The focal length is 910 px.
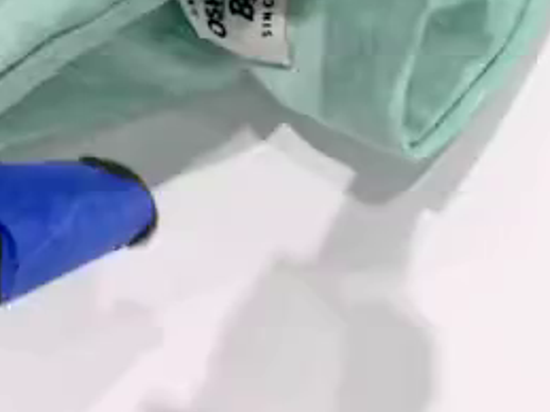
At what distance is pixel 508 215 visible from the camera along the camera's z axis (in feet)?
0.481

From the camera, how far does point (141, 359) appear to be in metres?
0.184

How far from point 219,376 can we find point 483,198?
62 mm

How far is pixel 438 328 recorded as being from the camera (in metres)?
0.150

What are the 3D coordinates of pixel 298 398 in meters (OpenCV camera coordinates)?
(0.004, 0.038, 0.163)

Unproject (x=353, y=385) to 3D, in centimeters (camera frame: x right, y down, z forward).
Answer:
(1.4, 3.4, 15.7)

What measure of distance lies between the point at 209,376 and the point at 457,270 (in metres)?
0.055

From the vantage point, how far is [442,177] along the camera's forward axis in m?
0.154

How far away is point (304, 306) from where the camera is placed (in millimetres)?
164

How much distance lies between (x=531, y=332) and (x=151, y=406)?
79 millimetres

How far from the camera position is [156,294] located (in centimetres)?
18.4

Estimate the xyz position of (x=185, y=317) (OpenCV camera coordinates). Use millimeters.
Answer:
(-18, 24, 178)

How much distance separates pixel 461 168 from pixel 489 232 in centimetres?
1.3

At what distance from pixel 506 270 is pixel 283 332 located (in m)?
0.043

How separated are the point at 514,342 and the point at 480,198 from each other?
2.6 cm

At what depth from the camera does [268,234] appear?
17.0cm

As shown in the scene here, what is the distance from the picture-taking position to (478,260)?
148 mm

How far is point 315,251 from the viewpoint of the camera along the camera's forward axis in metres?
0.164
